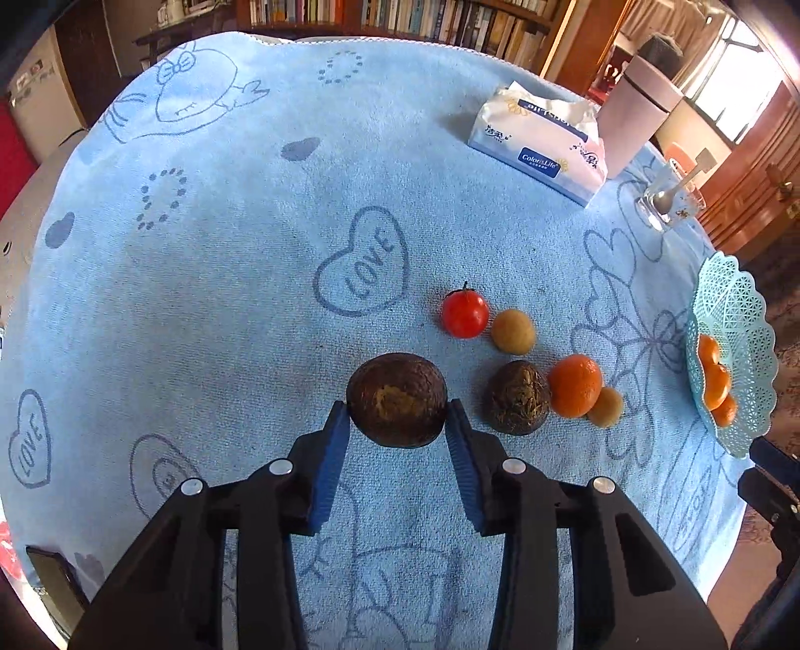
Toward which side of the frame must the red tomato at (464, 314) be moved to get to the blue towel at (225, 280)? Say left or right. left
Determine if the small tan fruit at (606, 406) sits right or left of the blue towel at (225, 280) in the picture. right
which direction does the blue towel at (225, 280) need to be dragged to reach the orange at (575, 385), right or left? right
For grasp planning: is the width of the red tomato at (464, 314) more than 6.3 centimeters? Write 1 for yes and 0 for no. 0
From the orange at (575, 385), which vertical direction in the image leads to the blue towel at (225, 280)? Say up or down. up
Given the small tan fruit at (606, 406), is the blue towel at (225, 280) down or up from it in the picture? up
